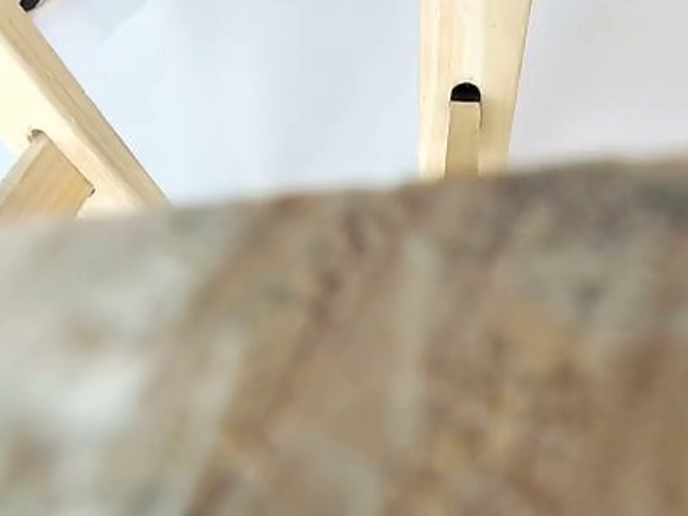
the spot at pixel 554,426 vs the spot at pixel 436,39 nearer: the spot at pixel 554,426
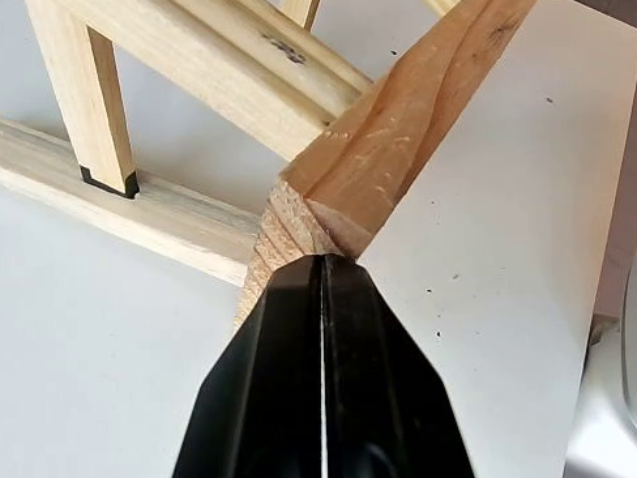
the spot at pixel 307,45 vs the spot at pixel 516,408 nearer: the spot at pixel 307,45
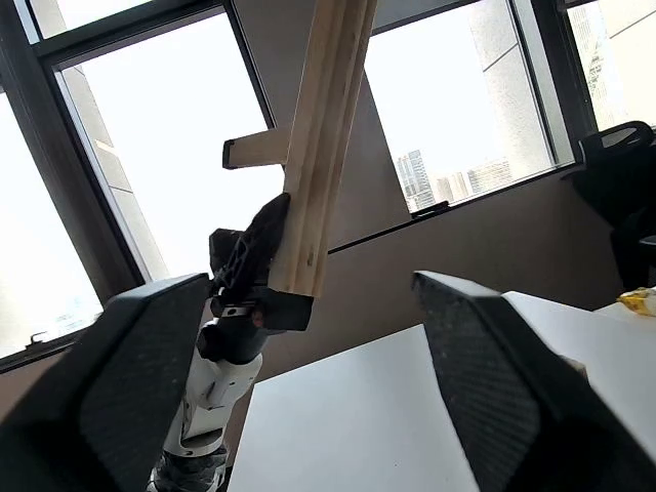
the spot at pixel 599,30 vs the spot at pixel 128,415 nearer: the spot at pixel 128,415
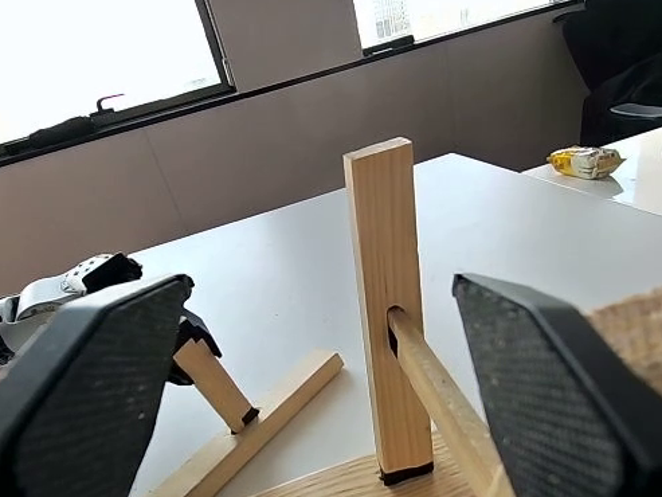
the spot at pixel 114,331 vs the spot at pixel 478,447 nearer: the spot at pixel 114,331
